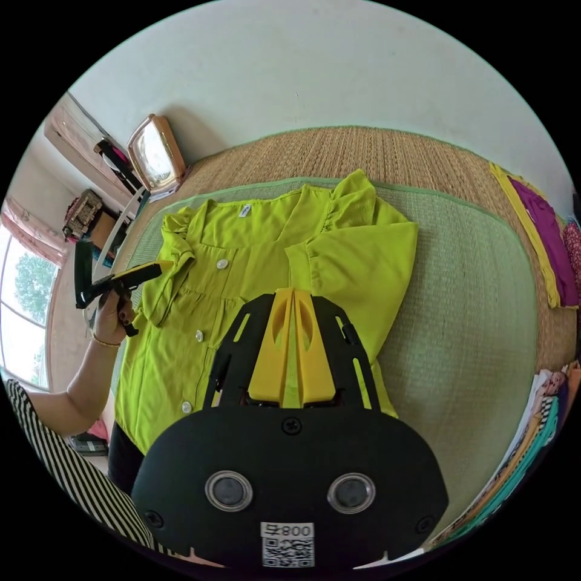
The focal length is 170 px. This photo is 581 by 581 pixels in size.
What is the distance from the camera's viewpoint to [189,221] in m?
0.368

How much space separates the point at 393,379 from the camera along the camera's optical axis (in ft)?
0.538

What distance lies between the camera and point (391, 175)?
24.9 centimetres

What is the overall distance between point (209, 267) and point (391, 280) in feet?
1.002

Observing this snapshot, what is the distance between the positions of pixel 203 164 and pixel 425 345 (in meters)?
0.870

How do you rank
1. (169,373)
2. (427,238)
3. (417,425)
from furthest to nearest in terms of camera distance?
(169,373) > (427,238) > (417,425)

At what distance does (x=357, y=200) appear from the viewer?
0.216m

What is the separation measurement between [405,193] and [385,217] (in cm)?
9.0

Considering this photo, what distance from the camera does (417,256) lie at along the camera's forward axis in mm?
194

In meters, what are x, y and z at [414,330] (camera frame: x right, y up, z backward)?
(0.147, -0.044, -0.172)

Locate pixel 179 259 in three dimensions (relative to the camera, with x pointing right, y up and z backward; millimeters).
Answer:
(-250, 76, -321)

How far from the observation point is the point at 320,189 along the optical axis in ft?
0.895

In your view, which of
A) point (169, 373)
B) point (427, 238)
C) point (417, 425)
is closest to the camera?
point (417, 425)

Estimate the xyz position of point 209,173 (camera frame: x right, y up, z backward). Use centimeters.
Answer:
(-29.1, 42.3, -46.3)

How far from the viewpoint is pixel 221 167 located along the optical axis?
44.6 centimetres

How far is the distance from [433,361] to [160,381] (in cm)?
46.2

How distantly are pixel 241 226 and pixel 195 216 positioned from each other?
17.1cm

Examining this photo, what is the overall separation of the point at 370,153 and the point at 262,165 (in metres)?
0.272

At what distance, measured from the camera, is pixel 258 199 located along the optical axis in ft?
1.067

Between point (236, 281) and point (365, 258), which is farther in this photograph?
point (236, 281)

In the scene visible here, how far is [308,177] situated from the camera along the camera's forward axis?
29.8 centimetres

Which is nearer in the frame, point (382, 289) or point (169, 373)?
point (382, 289)

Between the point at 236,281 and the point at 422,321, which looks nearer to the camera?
the point at 422,321
